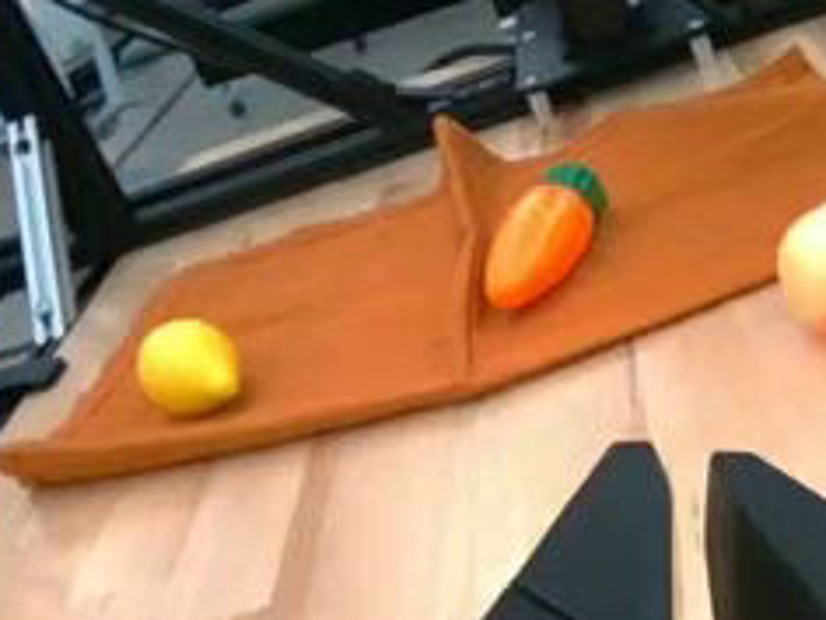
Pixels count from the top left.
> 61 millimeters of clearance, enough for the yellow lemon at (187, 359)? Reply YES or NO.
YES
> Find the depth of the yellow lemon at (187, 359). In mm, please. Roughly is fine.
502
